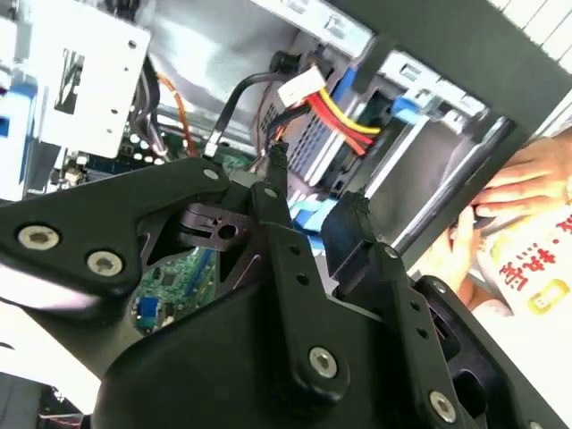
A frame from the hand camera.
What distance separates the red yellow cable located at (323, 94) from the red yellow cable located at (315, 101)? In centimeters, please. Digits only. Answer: 0.7
